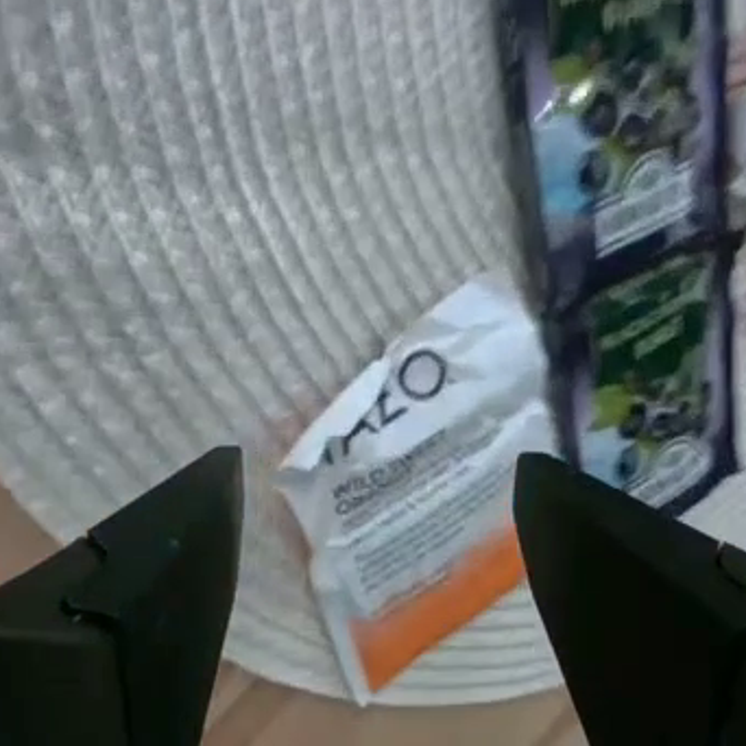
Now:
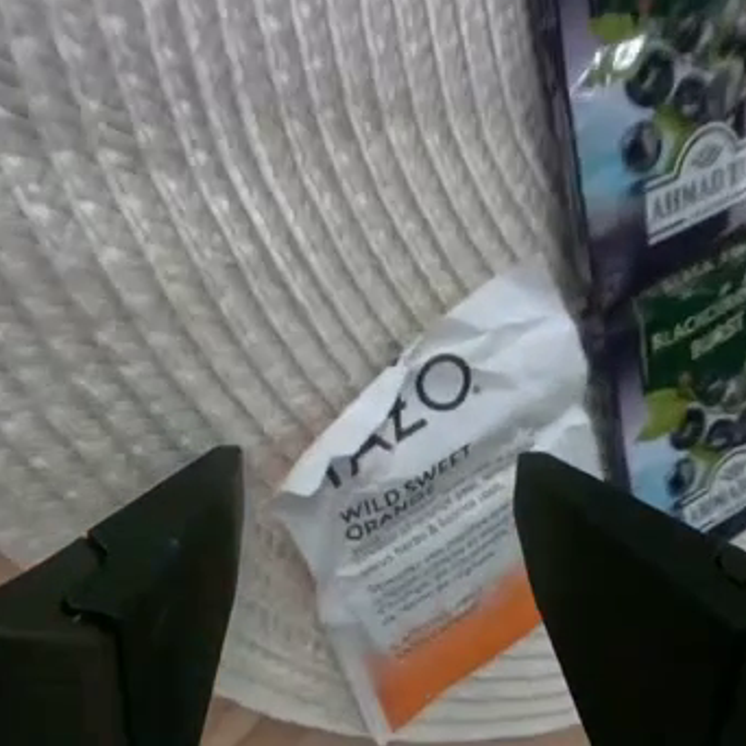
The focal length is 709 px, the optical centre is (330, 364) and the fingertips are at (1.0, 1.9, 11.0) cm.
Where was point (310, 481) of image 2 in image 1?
[309, 457]
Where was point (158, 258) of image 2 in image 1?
[179, 261]
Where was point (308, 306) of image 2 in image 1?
[305, 305]
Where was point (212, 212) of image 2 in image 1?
[226, 222]
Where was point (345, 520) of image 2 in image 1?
[336, 495]
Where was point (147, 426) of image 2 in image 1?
[165, 409]
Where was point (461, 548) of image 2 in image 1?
[436, 523]
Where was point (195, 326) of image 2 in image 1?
[209, 321]
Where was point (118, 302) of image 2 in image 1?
[144, 299]
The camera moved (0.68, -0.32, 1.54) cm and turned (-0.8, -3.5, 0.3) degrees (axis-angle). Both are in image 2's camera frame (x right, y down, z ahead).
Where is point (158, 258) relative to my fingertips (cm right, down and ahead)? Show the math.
In image 1: (179, 261)
Lens distortion: small
With the camera's turn undone = (179, 261) rotated by (0.8, 3.5, -0.3) degrees = (223, 253)
Shift in x = 223 - 158 = 65 px
Pixels from centre = 223 - 330 = -107 px
Depth = (focal length · move right - pixels from centre · move ahead) / shift = (709 · 0.68 - (-107) · 1.54) / 65 = (482.12 - (-164.78)) / 65 = 646.9 / 65 = 10.0 cm
Right of the camera = (x - centre x) · depth / focal length = (158 - 330) · 10.0 / 709 = -2.4 cm
Down from the camera = (y - centre y) · depth / focal length = (258 - 364) · 10.0 / 709 = -1.5 cm
From the fingertips = (right, down, depth) - fingertips = (-2.4, -1.5, 10.0) - (1.0, 1.9, 11.0) = (-3.4, -3.4, -1.0) cm
Between the fingers? no
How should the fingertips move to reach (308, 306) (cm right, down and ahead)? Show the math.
In image 1: (305, 305)
Lens distortion: small
With the camera's turn undone = (305, 305) rotated by (0.8, 3.5, -0.3) degrees = (348, 295)
Shift in x = 348 - 308 = 40 px
Pixels from centre = 348 - 330 = 18 px
Depth = (focal length · move right - pixels from centre · move ahead) / shift = (709 · 0.68 - 18 · 1.54) / 40 = (482.12 - 27.72) / 40 = 454.4 / 40 = 11.4 cm
Right of the camera = (x - centre x) · depth / focal length = (308 - 330) · 11.4 / 709 = -0.4 cm
Down from the camera = (y - centre y) · depth / focal length = (306 - 364) · 11.4 / 709 = -0.9 cm
From the fingertips = (right, down, depth) - fingertips = (-0.4, -0.9, 11.4) - (1.0, 1.9, 11.0) = (-1.4, -2.8, 0.4) cm
Between the fingers? no
